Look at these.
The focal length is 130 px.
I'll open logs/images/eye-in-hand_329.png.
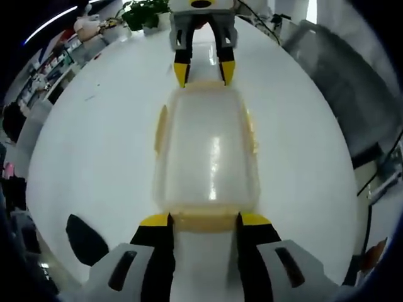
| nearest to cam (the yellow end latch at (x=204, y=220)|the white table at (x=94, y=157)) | the yellow end latch |
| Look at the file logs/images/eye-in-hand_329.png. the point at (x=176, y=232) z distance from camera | 114 millimetres |
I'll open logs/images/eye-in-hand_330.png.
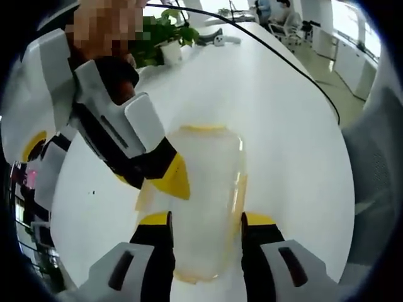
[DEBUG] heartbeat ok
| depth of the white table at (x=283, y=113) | 231 millimetres |
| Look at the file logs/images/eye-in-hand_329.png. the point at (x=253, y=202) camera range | 125 millimetres |
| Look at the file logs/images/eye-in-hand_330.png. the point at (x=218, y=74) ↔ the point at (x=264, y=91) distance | 154 millimetres |
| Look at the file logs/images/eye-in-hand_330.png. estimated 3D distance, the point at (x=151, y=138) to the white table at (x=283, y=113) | 258 millimetres |
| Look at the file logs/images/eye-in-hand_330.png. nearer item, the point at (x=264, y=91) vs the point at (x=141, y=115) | the point at (x=141, y=115) |
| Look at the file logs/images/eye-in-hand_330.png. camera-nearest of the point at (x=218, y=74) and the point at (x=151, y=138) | the point at (x=151, y=138) |
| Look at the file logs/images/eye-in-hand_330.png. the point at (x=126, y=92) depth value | 62 millimetres |
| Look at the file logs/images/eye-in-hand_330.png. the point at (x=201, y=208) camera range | 189 millimetres |
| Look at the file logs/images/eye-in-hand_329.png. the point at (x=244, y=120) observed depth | 167 millimetres |
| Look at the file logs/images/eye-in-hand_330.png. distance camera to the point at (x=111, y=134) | 63 millimetres |
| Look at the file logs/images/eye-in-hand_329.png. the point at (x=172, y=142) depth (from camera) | 159 millimetres |
